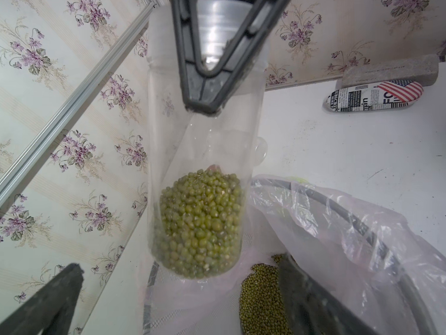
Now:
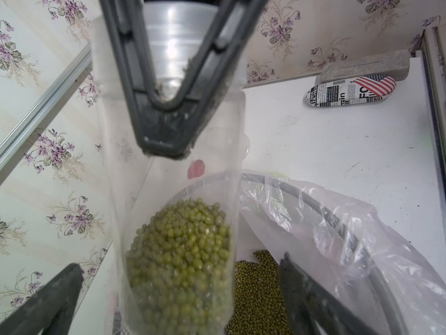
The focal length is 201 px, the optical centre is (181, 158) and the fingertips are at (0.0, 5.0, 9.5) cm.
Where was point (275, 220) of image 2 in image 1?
[301, 226]
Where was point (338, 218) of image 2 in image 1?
[367, 226]
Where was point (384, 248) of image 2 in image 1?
[415, 256]
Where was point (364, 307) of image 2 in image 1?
[393, 312]
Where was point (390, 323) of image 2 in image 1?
[420, 328]
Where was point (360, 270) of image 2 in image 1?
[390, 277]
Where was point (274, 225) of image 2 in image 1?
[300, 231]
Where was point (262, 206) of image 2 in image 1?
[288, 211]
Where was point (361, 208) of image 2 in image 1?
[391, 217]
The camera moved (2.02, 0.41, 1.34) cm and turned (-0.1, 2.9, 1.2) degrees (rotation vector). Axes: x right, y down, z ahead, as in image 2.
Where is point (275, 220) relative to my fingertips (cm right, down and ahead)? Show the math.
In image 1: (301, 226)
Lens distortion: small
Without the rotation = (301, 226) rotated by (0.1, -2.9, -1.2) degrees = (289, 221)
Parallax in x = 289 - 275 = 14 px
Pixels from centre = 289 - 181 = 108 px
Depth = (focal length * move right - pixels from centre * move ahead) / parallax = (201 * 2.02 - 108 * 1.34) / 14 = (406.02 - 144.72) / 14 = 261.3 / 14 = 18.7 cm
Right of the camera ~ 8.8 cm
Down from the camera ~ 5.4 cm
Offset = (right, down, depth) - fingertips = (8.8, 5.4, 18.7) - (0.0, 5.0, 9.5) = (8.8, 0.4, 9.2) cm
Between the fingers? no
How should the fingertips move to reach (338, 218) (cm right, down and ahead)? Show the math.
In image 1: (367, 226)
Lens distortion: small
Without the rotation = (367, 226) rotated by (0.1, -2.9, -1.2) degrees = (350, 219)
Parallax in x = 350 - 338 = 12 px
Pixels from centre = 350 - 181 = 169 px
Depth = (focal length * move right - pixels from centre * move ahead) / parallax = (201 * 2.02 - 169 * 1.34) / 12 = (406.02 - 226.46) / 12 = 179.56 / 12 = 15.0 cm
Right of the camera ~ 11.8 cm
Down from the camera ~ 4.2 cm
Offset = (right, down, depth) - fingertips = (11.8, 4.2, 15.0) - (0.0, 5.0, 9.5) = (11.8, -0.8, 5.5) cm
Between the fingers? no
